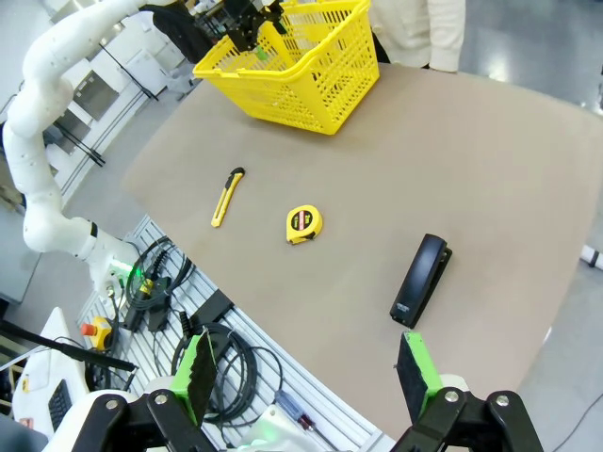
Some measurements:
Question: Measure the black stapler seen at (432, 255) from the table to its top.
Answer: About 5.3 cm

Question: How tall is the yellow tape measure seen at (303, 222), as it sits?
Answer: About 2.3 cm

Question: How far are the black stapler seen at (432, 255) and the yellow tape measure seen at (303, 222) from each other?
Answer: About 22.4 cm

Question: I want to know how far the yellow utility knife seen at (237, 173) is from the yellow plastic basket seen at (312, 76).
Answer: About 28.1 cm

